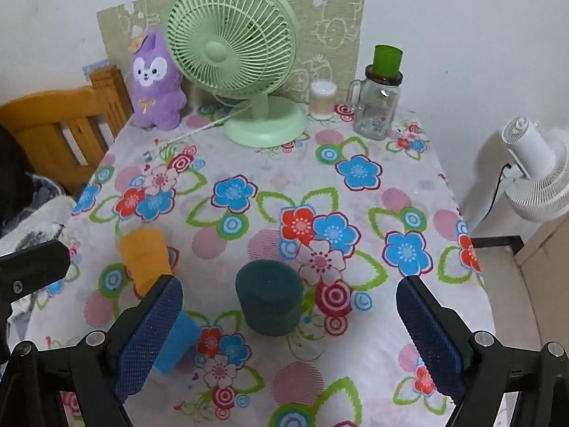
Which way would a fan aimed from the green desk fan at the green lid push the air, left or right as seen by the camera?
Answer: right
If you tore the picture into two strips with a vertical tear separating the green lid from the purple plush toy, which strip would the green lid be on, the right or left strip?
Answer: right
Because of the purple plush toy, which side of the frame is the risky lane, right or left?
Answer: left
